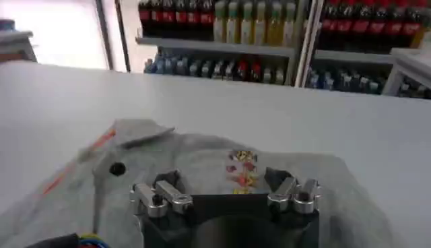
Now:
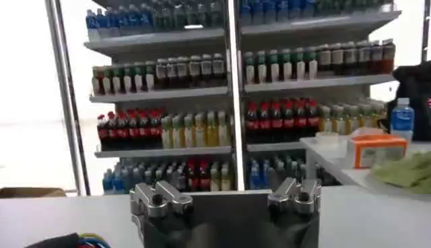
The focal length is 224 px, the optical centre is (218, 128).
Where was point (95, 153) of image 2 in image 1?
[136, 39]
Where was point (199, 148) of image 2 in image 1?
[256, 46]
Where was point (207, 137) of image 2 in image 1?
[267, 34]
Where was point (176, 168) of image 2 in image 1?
[224, 67]
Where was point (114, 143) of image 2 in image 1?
[157, 29]
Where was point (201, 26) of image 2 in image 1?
out of view
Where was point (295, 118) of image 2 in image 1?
[388, 23]
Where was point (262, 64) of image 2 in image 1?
out of view
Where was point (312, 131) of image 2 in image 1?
[404, 42]
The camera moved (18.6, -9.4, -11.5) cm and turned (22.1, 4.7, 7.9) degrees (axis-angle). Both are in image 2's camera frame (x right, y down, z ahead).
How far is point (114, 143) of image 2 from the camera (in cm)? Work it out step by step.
Same point in image 1: (157, 29)
Lens distortion: small
Without the rotation = (157, 29) rotated by (-22.1, -4.7, -7.9) degrees = (136, 129)
Shift in x = 136 - 114 = 22 px
Pixels from centre = 136 - 218 = -82 px
Depth = (focal length * move right - pixels from centre * move ahead) / shift = (224 * 18.6 - (-82) * (-11.5)) / 22 = (4166.4 - 943) / 22 = 3223.4 / 22 = 146.5 cm
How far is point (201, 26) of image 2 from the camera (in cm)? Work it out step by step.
Same point in image 1: out of view, so can't triangulate
Estimated depth ≈ 137.5 cm
